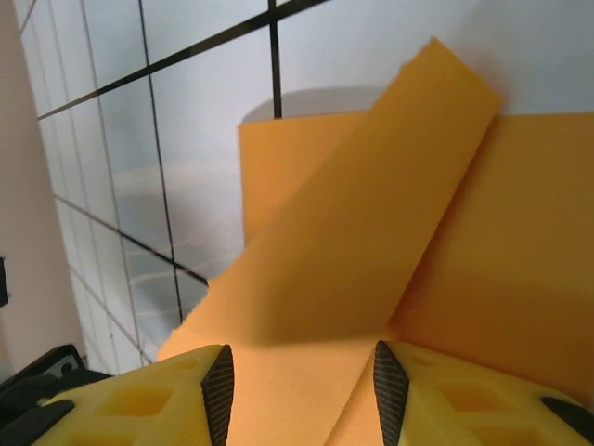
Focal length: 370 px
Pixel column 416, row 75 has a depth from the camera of 74 mm.
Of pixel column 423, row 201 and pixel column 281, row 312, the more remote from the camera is pixel column 281, row 312.
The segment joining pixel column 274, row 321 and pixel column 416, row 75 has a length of 76 mm.
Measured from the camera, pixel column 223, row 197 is 147 mm away.
